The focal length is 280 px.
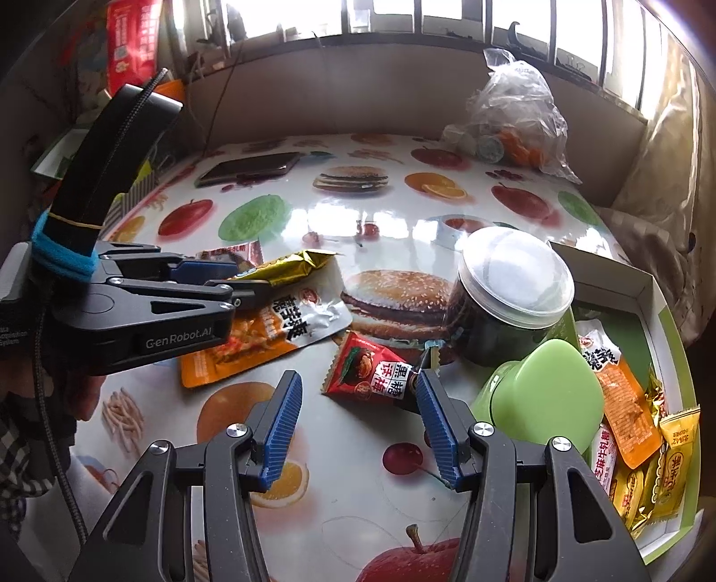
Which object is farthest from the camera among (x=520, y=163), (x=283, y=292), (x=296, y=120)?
(x=296, y=120)

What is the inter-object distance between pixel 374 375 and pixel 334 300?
0.07 meters

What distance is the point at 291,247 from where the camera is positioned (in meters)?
0.24

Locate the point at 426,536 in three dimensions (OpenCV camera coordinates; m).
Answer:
(0.035, 0.115, 0.098)

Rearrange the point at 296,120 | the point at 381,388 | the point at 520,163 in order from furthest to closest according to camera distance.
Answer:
the point at 296,120, the point at 520,163, the point at 381,388

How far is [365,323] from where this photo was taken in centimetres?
18.2

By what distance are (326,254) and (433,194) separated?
17.2 cm

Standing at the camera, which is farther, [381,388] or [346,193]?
[346,193]

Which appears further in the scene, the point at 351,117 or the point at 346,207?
the point at 351,117

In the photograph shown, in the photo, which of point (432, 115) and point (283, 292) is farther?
point (432, 115)

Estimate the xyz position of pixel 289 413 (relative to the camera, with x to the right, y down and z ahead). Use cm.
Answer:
(-2.6, 4.2, 9.8)

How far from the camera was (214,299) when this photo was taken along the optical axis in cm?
12.6

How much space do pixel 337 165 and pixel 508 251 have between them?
0.30 metres

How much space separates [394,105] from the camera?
43.3 centimetres

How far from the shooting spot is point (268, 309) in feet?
0.58

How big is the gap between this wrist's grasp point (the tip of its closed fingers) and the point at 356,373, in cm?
1.8

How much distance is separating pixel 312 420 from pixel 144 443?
123mm

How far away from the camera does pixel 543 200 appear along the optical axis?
29.2cm

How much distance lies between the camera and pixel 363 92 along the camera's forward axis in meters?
0.42

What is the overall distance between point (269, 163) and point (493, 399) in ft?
1.34

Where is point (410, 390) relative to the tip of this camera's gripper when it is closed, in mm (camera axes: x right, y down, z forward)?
(25, 6, 1)

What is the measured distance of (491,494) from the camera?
1.93 inches

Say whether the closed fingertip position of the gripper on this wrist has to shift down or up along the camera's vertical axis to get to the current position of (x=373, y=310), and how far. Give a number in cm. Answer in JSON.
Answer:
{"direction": "up", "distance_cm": 3.3}

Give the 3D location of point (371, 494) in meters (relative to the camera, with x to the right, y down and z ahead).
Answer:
(0.008, 0.096, 0.115)

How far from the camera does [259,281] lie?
0.560 ft

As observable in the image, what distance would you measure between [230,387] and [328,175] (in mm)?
286

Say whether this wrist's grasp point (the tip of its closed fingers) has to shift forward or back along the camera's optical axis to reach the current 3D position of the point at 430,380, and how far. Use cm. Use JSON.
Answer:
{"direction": "back", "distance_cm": 2.4}
